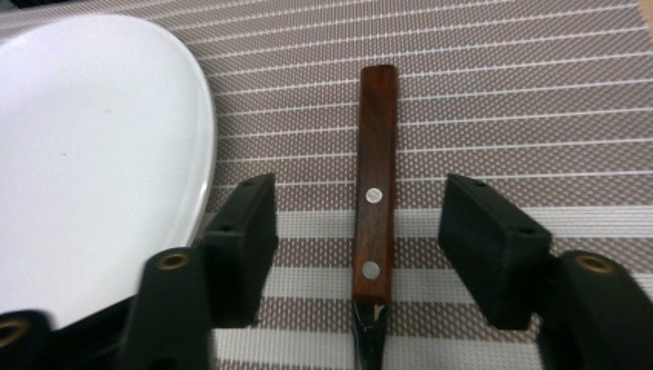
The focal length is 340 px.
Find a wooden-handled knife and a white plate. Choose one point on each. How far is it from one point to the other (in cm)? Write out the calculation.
Wooden-handled knife: at (378, 108), depth ~ 13.7 cm
White plate: at (107, 130), depth ~ 17.0 cm
Difference in the image plane ~ 13.3 cm
Depth difference = 17.0 - 13.7 = 3.3 cm
Total distance = sqrt(difference in the image plane**2 + depth difference**2) = sqrt(13.3**2 + 3.3**2) = 13.7 cm
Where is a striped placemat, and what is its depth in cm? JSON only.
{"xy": [527, 71], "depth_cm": 13.7}
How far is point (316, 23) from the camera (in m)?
0.172
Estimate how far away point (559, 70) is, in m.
0.135
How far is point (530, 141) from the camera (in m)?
0.126
